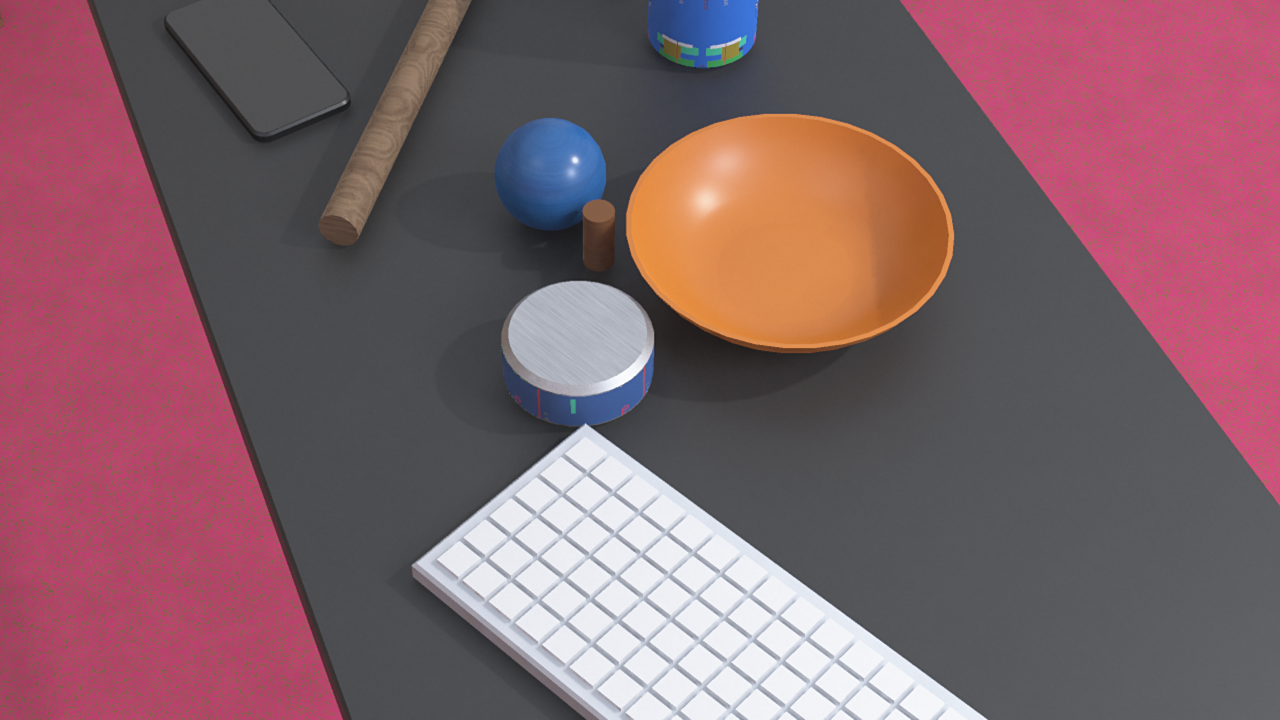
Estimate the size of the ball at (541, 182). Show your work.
Physical size ≈ 6.6 cm
Edges: (513, 216), (585, 131)
Apparent size = √((585 - 513)² + (216 - 131)²) = 111 px
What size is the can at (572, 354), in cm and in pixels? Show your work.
Physical size ≈ 8.3 cm
Edges: (502, 354), (653, 354)
Apparent size = 653 - 502 = 151 px
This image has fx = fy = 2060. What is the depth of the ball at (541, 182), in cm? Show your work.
Distance = focal length × physical size / apparent size = 2060 × 6.6 / 111 = 122.5 cm
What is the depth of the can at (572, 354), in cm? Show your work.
Distance = focal length × physical size / apparent size = 2060 × 8.3 / 151 = 113.2 cm
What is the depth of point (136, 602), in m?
2.113
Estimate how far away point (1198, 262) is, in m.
2.447
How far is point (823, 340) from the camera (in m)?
1.171
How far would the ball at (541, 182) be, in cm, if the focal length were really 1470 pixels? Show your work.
Distance = focal length × physical size / apparent size = 1470 × 6.6 / 111 = 87.4 cm
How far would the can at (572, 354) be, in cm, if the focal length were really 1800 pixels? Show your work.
Distance = focal length × physical size / apparent size = 1800 × 8.3 / 151 = 98.9 cm
